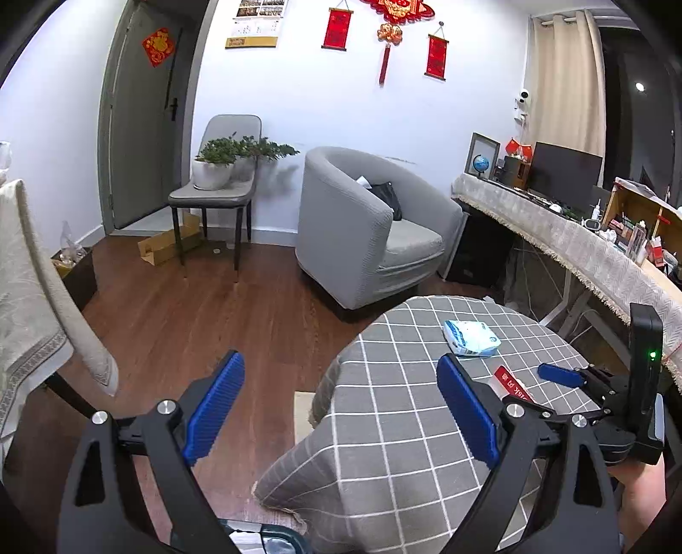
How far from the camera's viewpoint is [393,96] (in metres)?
1.246

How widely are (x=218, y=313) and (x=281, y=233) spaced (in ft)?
2.515

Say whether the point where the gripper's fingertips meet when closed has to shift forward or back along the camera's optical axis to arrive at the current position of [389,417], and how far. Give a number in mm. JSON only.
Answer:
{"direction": "forward", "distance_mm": 88}

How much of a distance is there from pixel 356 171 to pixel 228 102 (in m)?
0.888

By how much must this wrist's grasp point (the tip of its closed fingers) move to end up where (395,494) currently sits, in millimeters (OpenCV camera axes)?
(45, 132, 22)

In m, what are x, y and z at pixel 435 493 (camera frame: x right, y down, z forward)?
(0.079, 0.174, 0.152)

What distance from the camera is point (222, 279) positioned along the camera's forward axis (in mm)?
1261

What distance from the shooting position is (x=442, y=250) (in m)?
1.288

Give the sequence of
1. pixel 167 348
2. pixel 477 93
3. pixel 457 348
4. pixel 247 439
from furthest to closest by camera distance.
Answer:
pixel 477 93, pixel 167 348, pixel 247 439, pixel 457 348

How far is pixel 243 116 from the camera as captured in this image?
1.210 meters

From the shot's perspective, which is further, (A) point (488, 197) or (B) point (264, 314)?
(A) point (488, 197)

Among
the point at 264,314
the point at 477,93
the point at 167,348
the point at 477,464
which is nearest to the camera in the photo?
the point at 477,464

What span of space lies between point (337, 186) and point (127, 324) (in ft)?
3.470

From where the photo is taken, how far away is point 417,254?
1.114m

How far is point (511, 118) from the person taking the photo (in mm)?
1290

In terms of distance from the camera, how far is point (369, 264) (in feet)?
3.070

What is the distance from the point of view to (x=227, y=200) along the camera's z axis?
1050mm

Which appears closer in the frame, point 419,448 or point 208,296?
point 419,448

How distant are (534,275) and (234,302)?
173.7 centimetres

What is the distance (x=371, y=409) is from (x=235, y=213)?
1.594 m

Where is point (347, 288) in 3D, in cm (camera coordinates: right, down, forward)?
(3.2, 2.3, 102.0)

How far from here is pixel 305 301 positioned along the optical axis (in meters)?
1.226

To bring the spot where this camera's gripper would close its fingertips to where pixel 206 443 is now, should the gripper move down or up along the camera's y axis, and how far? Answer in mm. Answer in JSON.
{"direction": "down", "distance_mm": 21}

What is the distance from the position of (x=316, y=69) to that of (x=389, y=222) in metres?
1.091

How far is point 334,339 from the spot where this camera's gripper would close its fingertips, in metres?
0.927

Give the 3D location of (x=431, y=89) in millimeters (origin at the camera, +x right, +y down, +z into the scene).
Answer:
(569, -1192, 1219)

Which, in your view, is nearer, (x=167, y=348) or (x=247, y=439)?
(x=247, y=439)
